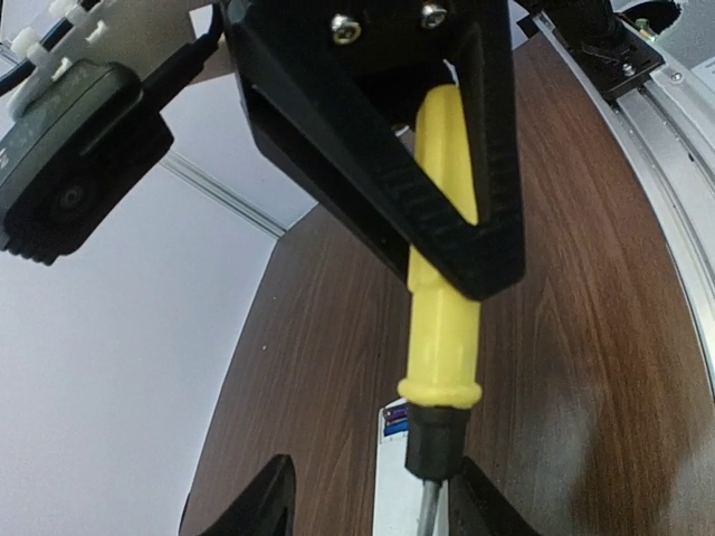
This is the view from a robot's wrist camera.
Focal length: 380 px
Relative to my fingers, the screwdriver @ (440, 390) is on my right.
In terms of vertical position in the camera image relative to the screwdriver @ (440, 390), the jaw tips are further down.
